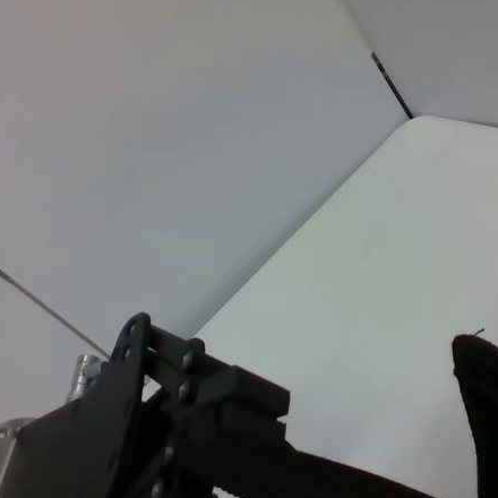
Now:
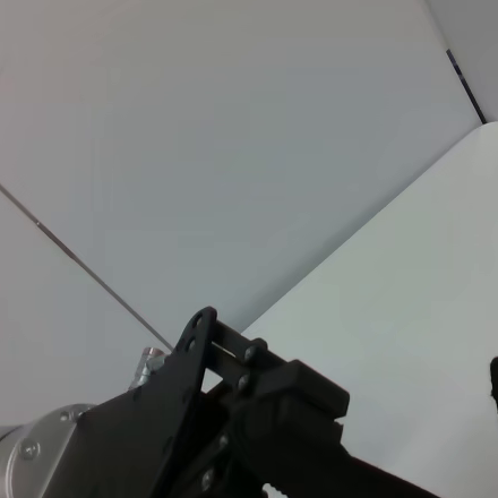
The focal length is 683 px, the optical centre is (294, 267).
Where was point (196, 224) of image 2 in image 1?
[132, 235]
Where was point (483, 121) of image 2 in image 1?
[410, 116]
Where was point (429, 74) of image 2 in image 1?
[354, 73]
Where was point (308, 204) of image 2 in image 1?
[245, 208]
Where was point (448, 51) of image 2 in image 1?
[373, 53]
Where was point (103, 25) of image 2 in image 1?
[20, 39]
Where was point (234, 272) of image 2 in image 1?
[175, 281]
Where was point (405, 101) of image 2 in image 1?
[333, 101]
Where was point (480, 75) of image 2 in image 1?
[403, 71]
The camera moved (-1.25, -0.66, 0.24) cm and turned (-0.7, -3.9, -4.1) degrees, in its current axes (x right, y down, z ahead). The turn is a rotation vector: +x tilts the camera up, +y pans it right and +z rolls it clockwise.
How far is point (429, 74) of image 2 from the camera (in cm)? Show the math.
In image 1: (354, 73)
Lens distortion: small
Without the rotation = (354, 73) rotated by (0.7, 3.9, 4.1) degrees = (416, 69)
Shift in x = 416 - 429 = -13 px
Pixels from centre = 416 - 294 = 122 px
Depth = (focal length * move right - pixels from centre * move ahead) / shift = (683 * (-1.25) - 122 * 0.24) / (-13) = (-853.75 - 29.28) / (-13) = -883.03 / (-13) = 67.9 cm
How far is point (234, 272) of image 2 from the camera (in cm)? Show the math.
In image 1: (175, 281)
Lens distortion: small
Without the rotation = (175, 281) rotated by (0.7, 3.9, 4.1) degrees = (222, 266)
Shift in x = 222 - 234 = -12 px
Pixels from centre = 222 - 294 = -72 px
Depth = (focal length * move right - pixels from centre * move ahead) / shift = (683 * (-1.25) - (-72) * 0.24) / (-12) = (-853.75 - (-17.28)) / (-12) = -836.47 / (-12) = 69.7 cm
